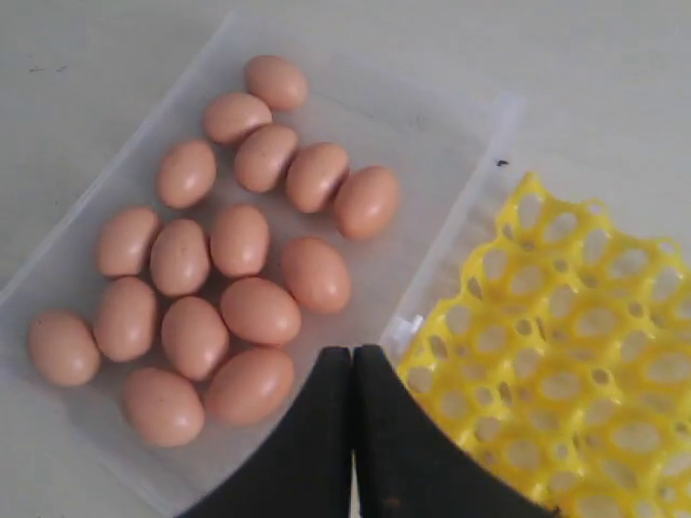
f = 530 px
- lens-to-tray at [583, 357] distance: 32.7 cm.
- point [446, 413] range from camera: 32.9 cm.
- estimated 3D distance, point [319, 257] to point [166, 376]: 12.4 cm.
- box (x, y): [454, 231]
